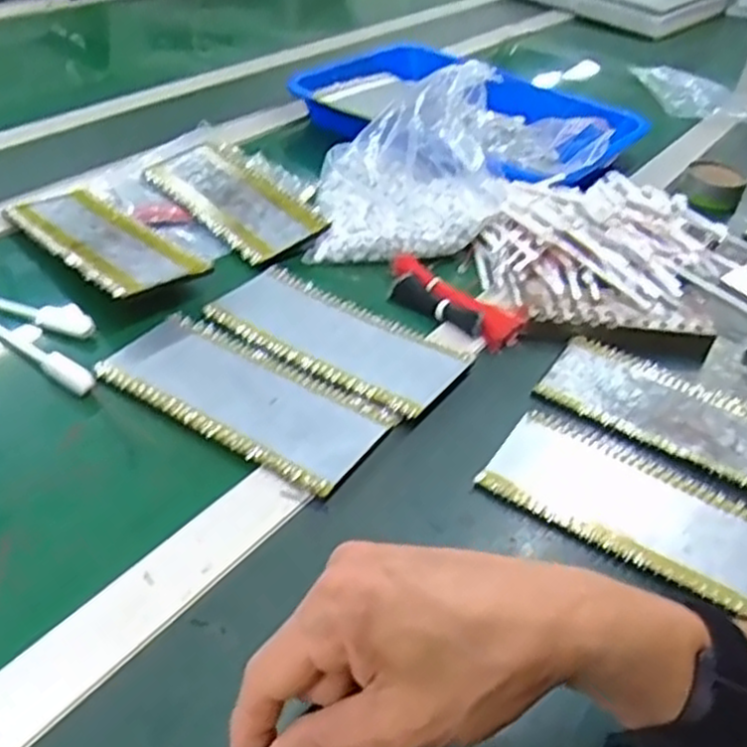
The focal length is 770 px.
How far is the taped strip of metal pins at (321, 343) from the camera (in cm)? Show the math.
Edges: (232, 291), (444, 391)
Physical size ~ 18.1 cm
Apparent size = sqrt((444 - 232)**2 + (391 - 291)**2) = 234 px
Distance = focal length * physical size / apparent size = 770 * 18.1 / 234 = 59.6 cm
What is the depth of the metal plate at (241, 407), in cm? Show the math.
Edges: (131, 342), (356, 465)
Physical size ~ 17.8 cm
Apparent size = sqrt((356 - 131)**2 + (465 - 342)**2) = 256 px
Distance = focal length * physical size / apparent size = 770 * 17.8 / 256 = 53.5 cm
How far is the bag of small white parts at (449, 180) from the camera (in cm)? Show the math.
Edges: (305, 260), (582, 130)
Physical size ~ 28.6 cm
Apparent size = sqrt((582 - 305)**2 + (260 - 130)**2) = 306 px
Distance = focal length * physical size / apparent size = 770 * 28.6 / 306 = 72.0 cm
